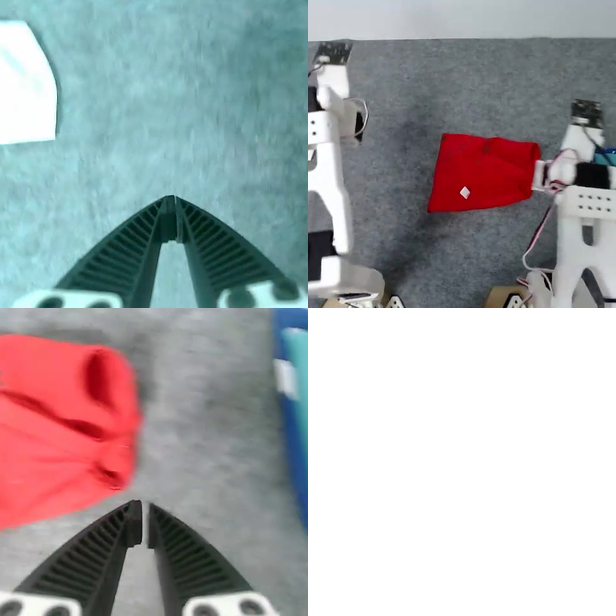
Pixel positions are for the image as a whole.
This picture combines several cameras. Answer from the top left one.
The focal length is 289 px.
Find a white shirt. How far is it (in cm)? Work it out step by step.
Location: (20, 80)
Edge pixels: (22, 21), (22, 142)
Apparent span = 142 - 21 = 121 px
Actual span: about 9.6 cm
Depth = focal length * actual span / apparent span = 289 * 9.6 / 121 = 22.9 cm
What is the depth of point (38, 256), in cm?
26.1
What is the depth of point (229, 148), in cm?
24.1
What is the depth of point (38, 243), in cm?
26.0
